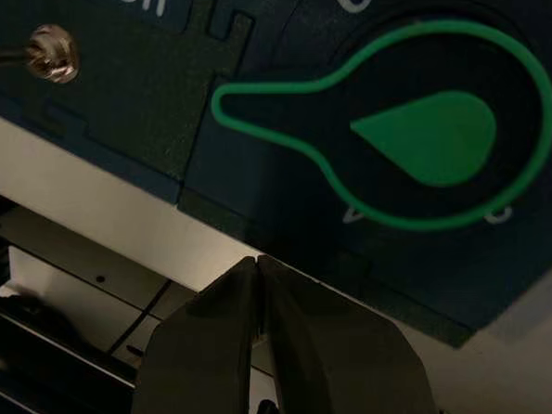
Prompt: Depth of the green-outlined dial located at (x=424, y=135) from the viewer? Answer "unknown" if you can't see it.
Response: 9.5 cm

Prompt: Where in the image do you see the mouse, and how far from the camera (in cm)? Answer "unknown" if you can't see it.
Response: unknown

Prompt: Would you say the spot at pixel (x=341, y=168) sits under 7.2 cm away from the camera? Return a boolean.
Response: False

